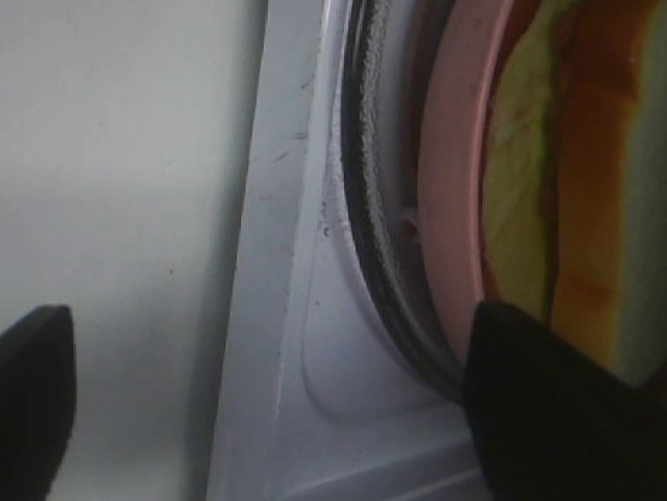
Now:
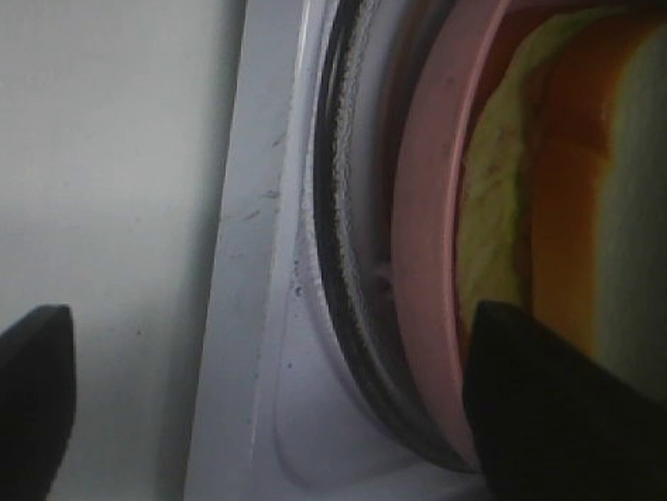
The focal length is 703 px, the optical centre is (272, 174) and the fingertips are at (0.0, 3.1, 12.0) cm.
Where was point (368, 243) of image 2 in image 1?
[395, 186]
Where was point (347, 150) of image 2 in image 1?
[374, 93]
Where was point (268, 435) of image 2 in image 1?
[297, 370]
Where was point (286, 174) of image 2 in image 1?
[315, 116]
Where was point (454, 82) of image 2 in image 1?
[482, 24]
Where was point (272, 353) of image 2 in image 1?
[301, 291]
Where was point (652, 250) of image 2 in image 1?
out of view
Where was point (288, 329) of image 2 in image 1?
[316, 268]
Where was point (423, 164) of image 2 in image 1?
[451, 105]
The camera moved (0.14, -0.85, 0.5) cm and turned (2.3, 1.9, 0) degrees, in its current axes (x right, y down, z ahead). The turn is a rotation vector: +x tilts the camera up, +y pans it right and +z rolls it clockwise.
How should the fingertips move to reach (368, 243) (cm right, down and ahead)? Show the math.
Match in image 1: (395, 186)
Lens distortion: small
Corrected for the turn = (395, 186) rotated by (-2.3, -1.9, 0) degrees = (371, 214)
Shift in y = 214 - 243 = -29 px
Pixels from centre = 214 - 174 = 40 px
Depth = (focal length × move down - pixels from centre × move ahead) / shift = (703 × (-0.85) - 40 × 0.5) / (-29) = (-597.55 - 20) / (-29) = -617.55 / (-29) = 21.3 cm
Right of the camera = (x - centre x) × depth / focal length = (368 - 272) × 21.3 / 703 = 2.9 cm
Down from the camera = (y - centre y) × depth / focal length = (243 - 174) × 21.3 / 703 = 2.1 cm
Offset = (right, down, depth) - fingertips = (2.9, 2.1, 21.3) - (0.0, 3.1, 12.0) = (2.9, -1.0, 9.3) cm
Between the fingers? no
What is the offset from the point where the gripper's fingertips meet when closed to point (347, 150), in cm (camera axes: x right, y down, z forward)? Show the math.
Match in image 1: (374, 93)
Lens distortion: small
Corrected for the turn = (374, 93) rotated by (-2.3, -1.9, 0) degrees = (350, 122)
Shift in y = 122 - 150 = -28 px
Pixels from centre = 122 - 174 = -52 px
Depth = (focal length × move down - pixels from centre × move ahead) / shift = (703 × (-0.85) - (-52) × 0.5) / (-28) = (-597.55 - (-26)) / (-28) = -571.55 / (-28) = 20.4 cm
Right of the camera = (x - centre x) × depth / focal length = (347 - 272) × 20.4 / 703 = 2.2 cm
Down from the camera = (y - centre y) × depth / focal length = (150 - 174) × 20.4 / 703 = -0.7 cm
Offset = (right, down, depth) - fingertips = (2.2, -0.7, 20.4) - (0.0, 3.1, 12.0) = (2.2, -3.8, 8.4) cm
Between the fingers? no
